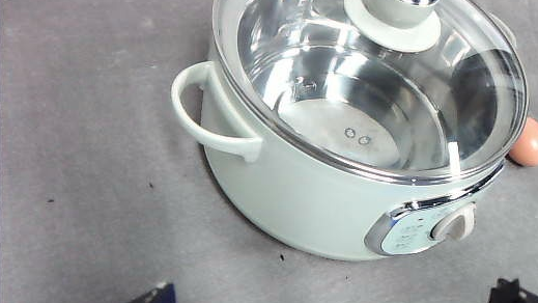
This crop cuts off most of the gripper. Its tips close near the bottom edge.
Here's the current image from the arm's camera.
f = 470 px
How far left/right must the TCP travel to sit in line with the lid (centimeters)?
3.8 centimeters right.

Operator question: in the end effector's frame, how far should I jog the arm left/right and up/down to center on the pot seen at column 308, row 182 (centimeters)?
1.7 centimeters left, 2.1 centimeters down.

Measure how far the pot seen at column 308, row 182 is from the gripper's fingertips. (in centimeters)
17.0 centimeters.

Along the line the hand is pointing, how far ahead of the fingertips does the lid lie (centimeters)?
35.5 centimeters.

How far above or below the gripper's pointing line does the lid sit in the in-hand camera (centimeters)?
3.4 centimeters up.

